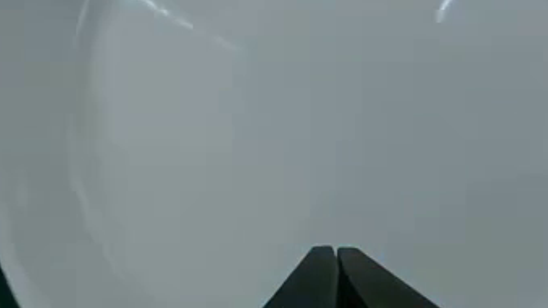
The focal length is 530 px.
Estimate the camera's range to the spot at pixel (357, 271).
About 9.0 centimeters
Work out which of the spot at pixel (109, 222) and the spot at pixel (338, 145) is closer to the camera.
The spot at pixel (338, 145)
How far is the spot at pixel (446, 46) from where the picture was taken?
About 15.6 centimeters
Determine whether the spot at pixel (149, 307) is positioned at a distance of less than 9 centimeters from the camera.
No
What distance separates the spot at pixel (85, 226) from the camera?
About 19.3 centimeters
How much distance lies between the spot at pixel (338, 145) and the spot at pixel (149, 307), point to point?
About 8.8 centimeters
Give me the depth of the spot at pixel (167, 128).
About 18.8 centimeters
